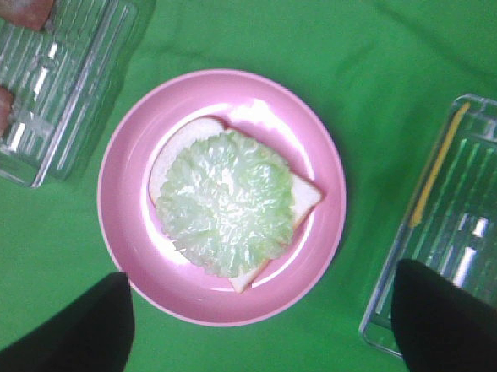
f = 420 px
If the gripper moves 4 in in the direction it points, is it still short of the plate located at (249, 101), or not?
Yes.
